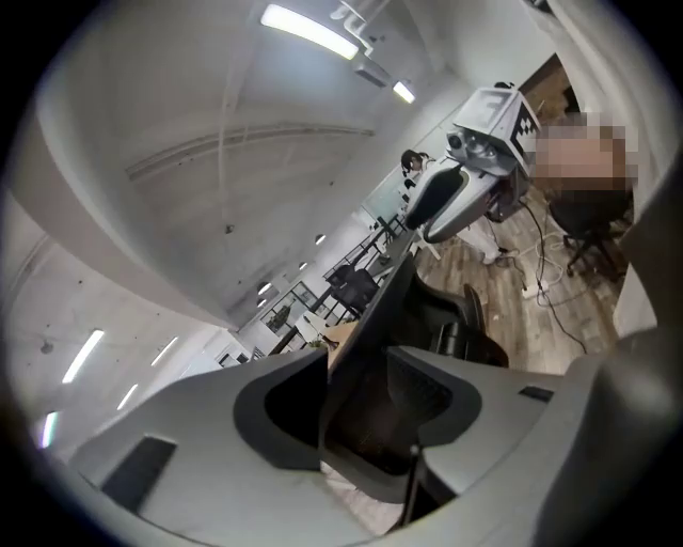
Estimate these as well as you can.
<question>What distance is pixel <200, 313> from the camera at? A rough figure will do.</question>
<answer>193 cm</answer>
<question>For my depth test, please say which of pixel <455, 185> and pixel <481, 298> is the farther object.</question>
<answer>pixel <481, 298></answer>
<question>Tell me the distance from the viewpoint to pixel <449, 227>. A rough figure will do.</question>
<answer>16 cm</answer>
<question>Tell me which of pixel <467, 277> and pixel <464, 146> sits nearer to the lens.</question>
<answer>pixel <464, 146></answer>
